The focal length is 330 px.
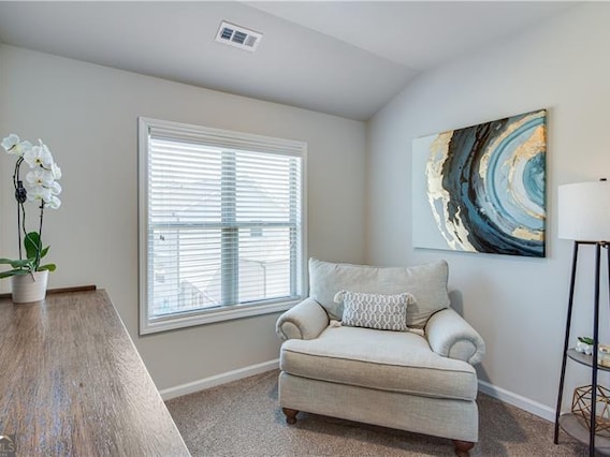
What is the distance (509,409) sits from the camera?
2326mm

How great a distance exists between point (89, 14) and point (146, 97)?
0.54m

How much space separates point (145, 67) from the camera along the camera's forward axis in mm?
2171

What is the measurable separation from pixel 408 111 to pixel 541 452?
2569 millimetres

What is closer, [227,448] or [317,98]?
[227,448]

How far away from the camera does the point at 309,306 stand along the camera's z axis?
2470mm

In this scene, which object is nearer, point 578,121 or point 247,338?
point 578,121

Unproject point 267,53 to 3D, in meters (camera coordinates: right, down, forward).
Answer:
(-0.26, -1.22, 2.32)

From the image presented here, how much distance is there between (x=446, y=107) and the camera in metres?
2.74

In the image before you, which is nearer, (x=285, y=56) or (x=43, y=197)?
(x=43, y=197)

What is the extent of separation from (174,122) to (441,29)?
1938 mm

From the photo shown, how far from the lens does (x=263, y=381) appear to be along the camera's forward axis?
265 cm

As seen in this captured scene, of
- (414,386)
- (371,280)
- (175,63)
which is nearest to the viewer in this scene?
(414,386)

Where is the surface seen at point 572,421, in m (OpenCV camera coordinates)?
(1.49, 1.08, 1.93)

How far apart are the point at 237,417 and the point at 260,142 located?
203 centimetres

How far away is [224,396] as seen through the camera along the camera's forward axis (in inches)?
94.9

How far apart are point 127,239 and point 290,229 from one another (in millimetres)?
1349

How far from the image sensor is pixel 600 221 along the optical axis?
171cm

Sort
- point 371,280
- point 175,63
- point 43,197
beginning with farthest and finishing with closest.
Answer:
point 371,280 → point 175,63 → point 43,197

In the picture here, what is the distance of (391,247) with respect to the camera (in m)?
3.19

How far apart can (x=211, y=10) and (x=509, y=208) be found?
90.0 inches

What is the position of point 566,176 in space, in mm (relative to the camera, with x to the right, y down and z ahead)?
(1592, -318, 2108)

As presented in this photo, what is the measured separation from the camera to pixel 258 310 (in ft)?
9.10
